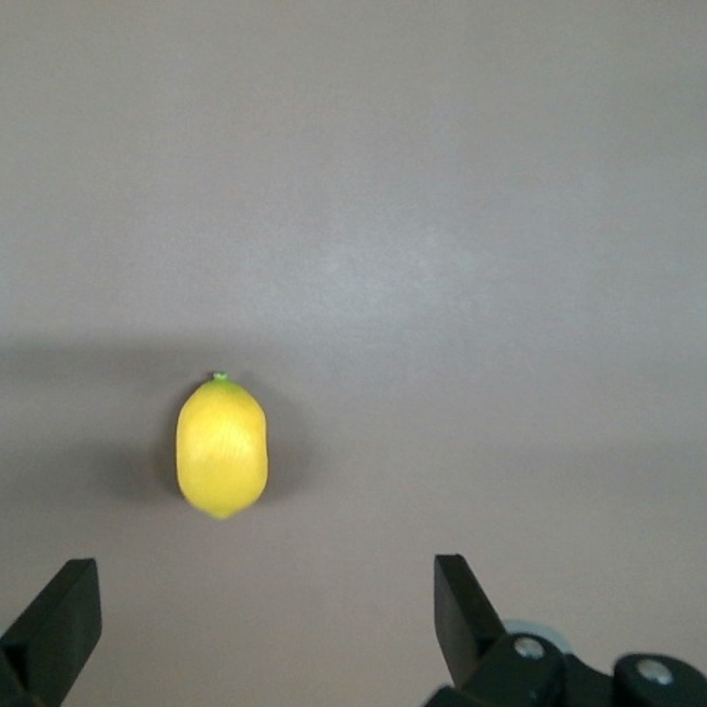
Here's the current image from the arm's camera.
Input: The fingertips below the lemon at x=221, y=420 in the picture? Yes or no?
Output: yes
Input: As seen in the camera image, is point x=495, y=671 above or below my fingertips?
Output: below
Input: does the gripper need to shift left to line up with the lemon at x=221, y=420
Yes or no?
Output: yes
